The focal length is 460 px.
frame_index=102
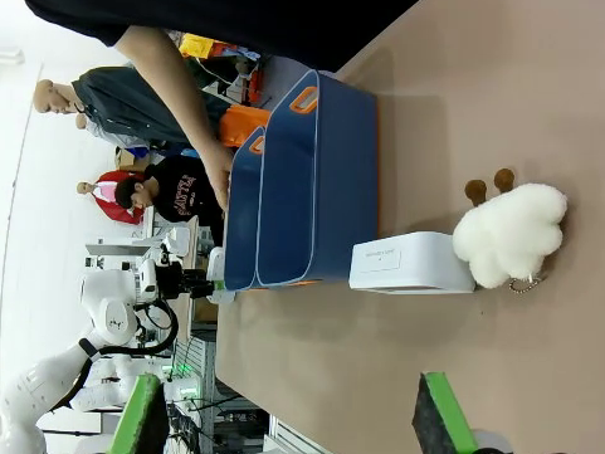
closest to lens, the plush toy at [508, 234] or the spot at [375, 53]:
The plush toy at [508, 234].
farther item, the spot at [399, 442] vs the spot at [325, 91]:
The spot at [325, 91].
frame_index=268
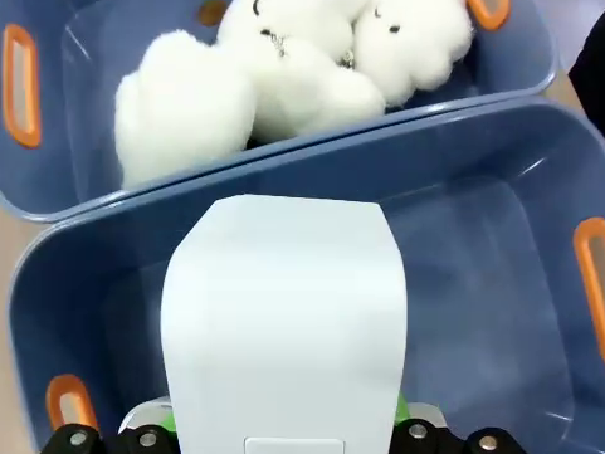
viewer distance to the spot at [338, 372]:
8.5 centimeters.
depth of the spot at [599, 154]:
18.3 centimeters.
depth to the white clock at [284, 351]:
8.4 centimeters.
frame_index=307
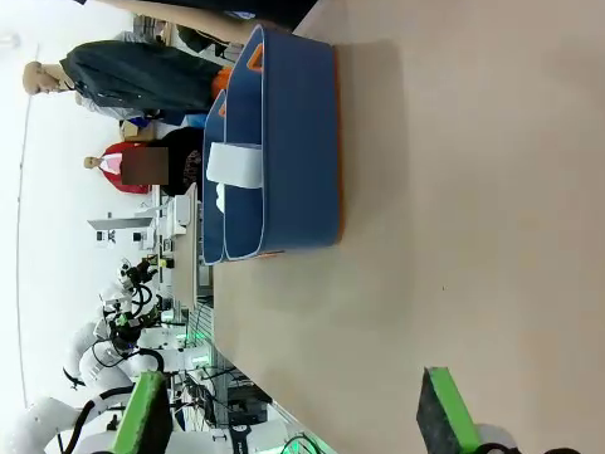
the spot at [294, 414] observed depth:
64.8 centimeters.
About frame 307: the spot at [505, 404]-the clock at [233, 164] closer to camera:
The spot at [505, 404].
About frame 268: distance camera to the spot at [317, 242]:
9.2 centimeters.
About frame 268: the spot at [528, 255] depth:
25.2 centimeters.
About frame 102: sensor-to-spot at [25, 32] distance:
445.6 centimeters.
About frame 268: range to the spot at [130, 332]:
23.6 centimeters.
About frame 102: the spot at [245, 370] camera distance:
100.5 centimeters.
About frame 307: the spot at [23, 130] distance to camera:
486.3 centimeters.
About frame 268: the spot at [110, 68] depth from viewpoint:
27.4 centimeters.
